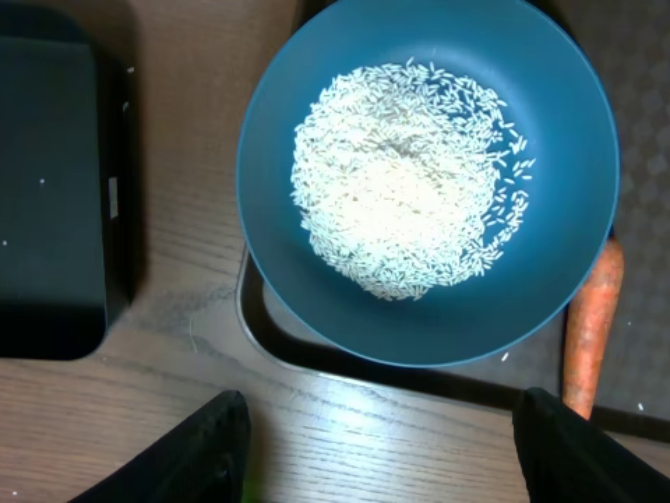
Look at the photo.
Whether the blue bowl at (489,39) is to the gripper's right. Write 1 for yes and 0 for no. 1
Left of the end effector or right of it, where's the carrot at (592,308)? Right, I think.
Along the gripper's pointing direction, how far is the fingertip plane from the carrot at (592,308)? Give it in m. Looks like 0.167 meters.
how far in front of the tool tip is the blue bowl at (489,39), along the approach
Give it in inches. Around 8.2 inches forward.
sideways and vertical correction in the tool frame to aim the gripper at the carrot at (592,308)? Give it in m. Shift 0.131 meters right and 0.083 meters down.
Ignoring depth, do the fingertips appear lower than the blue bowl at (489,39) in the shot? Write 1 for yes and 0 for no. 1.
